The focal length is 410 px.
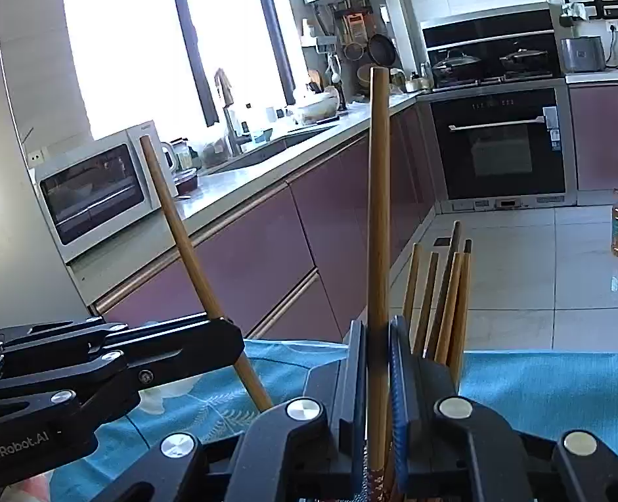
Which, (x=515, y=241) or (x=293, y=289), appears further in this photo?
(x=515, y=241)

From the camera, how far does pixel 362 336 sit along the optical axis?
108 mm

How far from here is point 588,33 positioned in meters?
1.797

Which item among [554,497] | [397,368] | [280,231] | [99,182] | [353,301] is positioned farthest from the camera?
[353,301]

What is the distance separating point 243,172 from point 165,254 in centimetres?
47.7

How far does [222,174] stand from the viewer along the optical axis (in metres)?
1.323

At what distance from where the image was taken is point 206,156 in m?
1.557

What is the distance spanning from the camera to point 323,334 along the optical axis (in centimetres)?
135.2

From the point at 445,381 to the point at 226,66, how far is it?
6.978 ft

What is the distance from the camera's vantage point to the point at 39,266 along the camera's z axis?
0.533 metres

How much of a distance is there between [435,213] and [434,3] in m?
1.458

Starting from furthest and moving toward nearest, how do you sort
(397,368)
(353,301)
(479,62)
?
(479,62), (353,301), (397,368)

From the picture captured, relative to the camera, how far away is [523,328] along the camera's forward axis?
1.322m

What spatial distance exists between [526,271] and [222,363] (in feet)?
5.859

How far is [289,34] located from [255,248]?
5.449 ft

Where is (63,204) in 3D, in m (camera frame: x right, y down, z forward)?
(-0.588, -0.100, 0.825)

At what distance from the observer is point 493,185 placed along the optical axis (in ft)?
7.146

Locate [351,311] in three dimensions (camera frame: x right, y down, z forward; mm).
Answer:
(156, 228, 1512)

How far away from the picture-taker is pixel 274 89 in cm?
226.7

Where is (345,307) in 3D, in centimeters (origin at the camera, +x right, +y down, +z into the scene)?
(13.4, 20.8, 148.2)

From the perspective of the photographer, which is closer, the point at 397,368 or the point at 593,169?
the point at 397,368

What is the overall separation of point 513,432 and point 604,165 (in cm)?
236.4

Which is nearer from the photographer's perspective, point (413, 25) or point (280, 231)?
point (280, 231)
